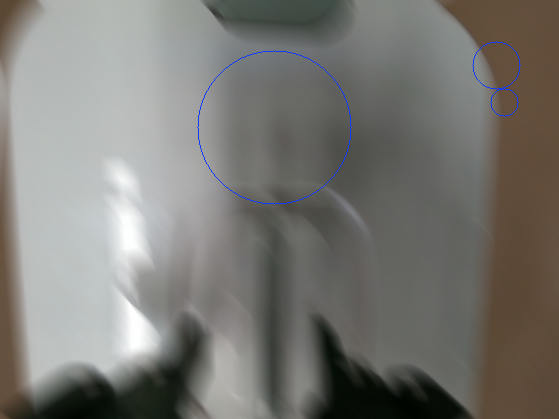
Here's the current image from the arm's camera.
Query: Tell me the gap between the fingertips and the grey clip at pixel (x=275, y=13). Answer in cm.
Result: 15.4
